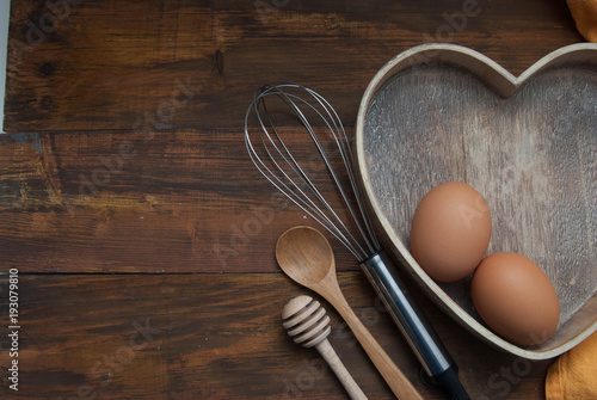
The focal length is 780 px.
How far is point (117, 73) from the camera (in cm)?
50.0
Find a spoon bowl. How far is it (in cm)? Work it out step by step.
Location: (305, 256)
Opposite edges: (283, 233), (326, 276)
Apparent span = √((326 − 283)² + (276 − 233)²) = 61 px
Real span ≈ 3.7 cm
Distance from the camera = focal length × real span / apparent span = 780 × 3.7 / 61 = 47.3 cm
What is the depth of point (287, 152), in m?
0.49
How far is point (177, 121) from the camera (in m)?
0.49
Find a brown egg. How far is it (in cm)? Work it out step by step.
Location: (450, 231)
Opposite edges: (441, 281), (460, 182)
Apparent span = √((460 − 441)² + (281 − 182)²) = 101 px
Real span ≈ 5.5 cm
Distance from the camera = focal length × real span / apparent span = 780 × 5.5 / 101 = 42.5 cm
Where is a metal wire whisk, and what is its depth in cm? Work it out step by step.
Location: (297, 173)
Opposite edges: (264, 87), (367, 257)
Apparent span = √((367 − 264)² + (257 − 87)²) = 199 px
Real span ≈ 12.4 cm
Distance from the camera = focal length × real span / apparent span = 780 × 12.4 / 199 = 48.6 cm
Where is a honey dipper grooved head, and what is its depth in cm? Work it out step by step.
Location: (306, 321)
Opposite edges: (290, 300), (320, 342)
Apparent span = √((320 − 290)² + (342 − 300)²) = 52 px
Real span ≈ 3.0 cm
Distance from the camera = focal length × real span / apparent span = 780 × 3.0 / 52 = 45.0 cm
